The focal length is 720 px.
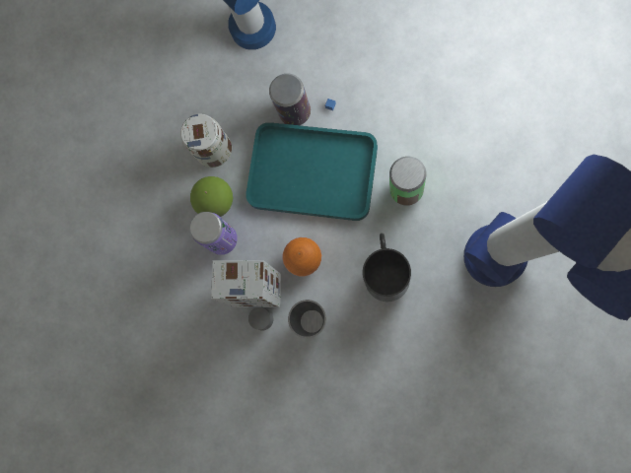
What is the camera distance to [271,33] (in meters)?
1.47

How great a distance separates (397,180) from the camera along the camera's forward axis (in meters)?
1.29

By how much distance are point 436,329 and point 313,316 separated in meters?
0.23

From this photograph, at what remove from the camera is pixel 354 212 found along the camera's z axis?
4.622 feet

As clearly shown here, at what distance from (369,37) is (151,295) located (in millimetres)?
682

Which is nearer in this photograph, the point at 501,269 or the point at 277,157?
the point at 501,269

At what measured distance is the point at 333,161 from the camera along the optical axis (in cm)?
143.1

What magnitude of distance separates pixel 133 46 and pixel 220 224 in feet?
1.61

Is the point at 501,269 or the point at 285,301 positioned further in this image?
the point at 285,301

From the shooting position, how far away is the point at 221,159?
1424mm

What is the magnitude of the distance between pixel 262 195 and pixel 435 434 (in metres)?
0.56

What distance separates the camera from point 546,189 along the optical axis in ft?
4.52

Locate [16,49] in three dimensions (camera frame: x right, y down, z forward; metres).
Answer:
(-0.647, -0.404, 1.555)

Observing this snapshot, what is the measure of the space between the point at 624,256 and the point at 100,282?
3.291 feet

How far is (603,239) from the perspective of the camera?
0.78 m

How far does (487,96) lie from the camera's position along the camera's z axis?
1.42 meters

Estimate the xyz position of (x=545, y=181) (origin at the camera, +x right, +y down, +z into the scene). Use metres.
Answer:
(0.442, -0.105, 1.382)

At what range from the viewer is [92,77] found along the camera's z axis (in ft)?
5.00

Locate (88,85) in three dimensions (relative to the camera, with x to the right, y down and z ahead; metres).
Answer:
(-0.481, -0.320, 1.522)

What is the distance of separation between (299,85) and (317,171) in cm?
18.2
